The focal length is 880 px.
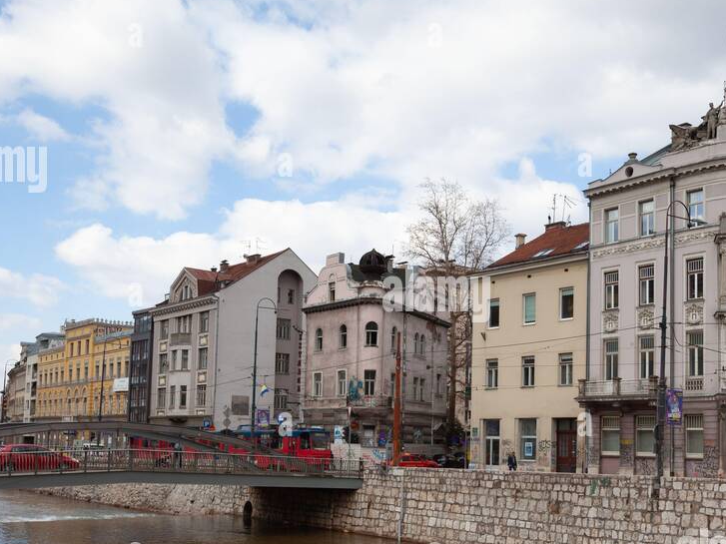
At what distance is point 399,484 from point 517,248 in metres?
21.2

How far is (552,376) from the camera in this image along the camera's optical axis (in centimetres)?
4638

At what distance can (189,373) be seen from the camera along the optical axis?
74.7 meters

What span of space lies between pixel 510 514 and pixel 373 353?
28376 millimetres

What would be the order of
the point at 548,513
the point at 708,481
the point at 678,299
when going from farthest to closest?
1. the point at 678,299
2. the point at 548,513
3. the point at 708,481

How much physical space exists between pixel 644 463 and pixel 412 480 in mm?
11145

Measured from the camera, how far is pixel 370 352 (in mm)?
63219

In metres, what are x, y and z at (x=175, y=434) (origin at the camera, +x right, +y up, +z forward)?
(-10.19, -8.91, 48.40)

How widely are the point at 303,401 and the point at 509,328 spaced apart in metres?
21.9

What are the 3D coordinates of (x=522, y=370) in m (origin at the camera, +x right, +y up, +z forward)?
(8.91, -5.51, 48.26)

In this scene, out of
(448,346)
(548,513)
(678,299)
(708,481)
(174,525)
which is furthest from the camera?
(448,346)

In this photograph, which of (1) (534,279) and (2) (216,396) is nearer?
(1) (534,279)

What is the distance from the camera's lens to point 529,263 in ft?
160

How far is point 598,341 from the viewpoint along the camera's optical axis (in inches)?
1734

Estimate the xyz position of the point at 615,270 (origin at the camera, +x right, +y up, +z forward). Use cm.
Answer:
(1283, 11, 4392)

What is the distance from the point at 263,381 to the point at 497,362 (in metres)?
27.2

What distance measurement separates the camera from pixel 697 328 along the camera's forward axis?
39.8 m

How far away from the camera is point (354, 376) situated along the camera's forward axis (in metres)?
63.0

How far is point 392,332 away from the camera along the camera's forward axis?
64.5 meters

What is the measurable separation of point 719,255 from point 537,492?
14442mm

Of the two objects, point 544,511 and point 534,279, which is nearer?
point 544,511

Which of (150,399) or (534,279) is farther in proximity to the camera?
(150,399)

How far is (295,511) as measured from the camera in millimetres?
48448
